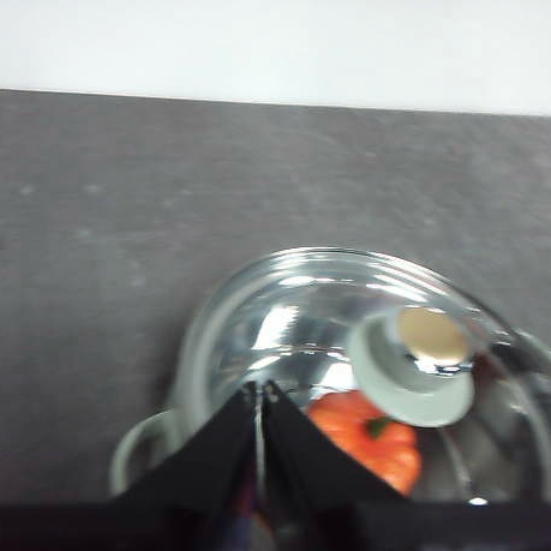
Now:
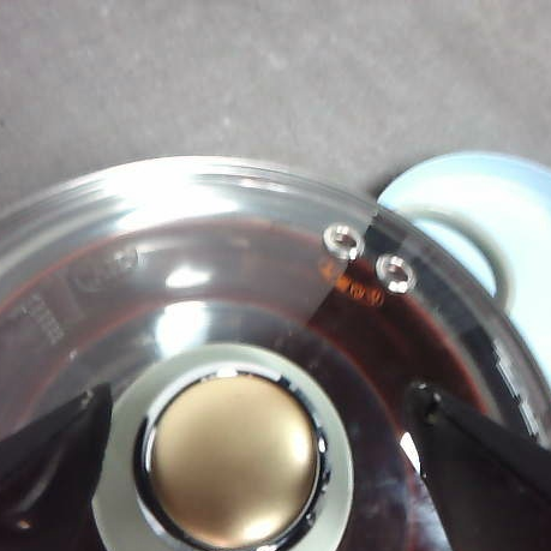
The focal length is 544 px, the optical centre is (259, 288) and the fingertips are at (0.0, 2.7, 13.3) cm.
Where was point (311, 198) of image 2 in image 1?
[458, 293]
